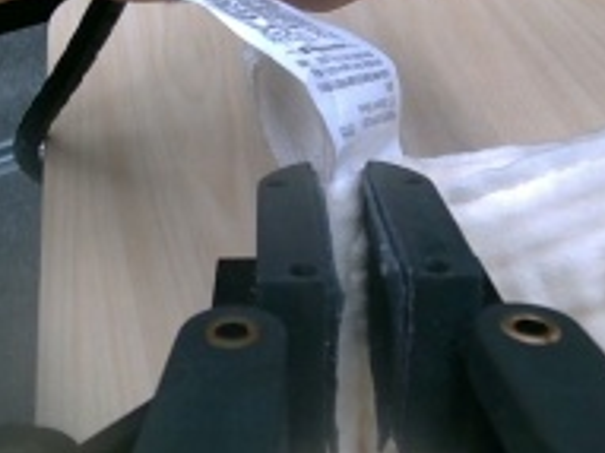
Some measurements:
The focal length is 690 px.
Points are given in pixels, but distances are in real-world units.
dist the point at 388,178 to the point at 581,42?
Just about 7.7 inches.
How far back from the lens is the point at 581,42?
I'd say 10.3 inches.
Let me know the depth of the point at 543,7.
It's about 11.0 inches away.
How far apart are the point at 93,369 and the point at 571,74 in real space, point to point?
Looks like 7.7 inches.
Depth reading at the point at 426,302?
I'd estimate 3.0 inches.
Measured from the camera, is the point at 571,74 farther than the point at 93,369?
yes
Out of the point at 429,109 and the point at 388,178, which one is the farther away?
That's the point at 429,109.
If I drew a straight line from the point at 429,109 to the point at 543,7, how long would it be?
2.8 inches
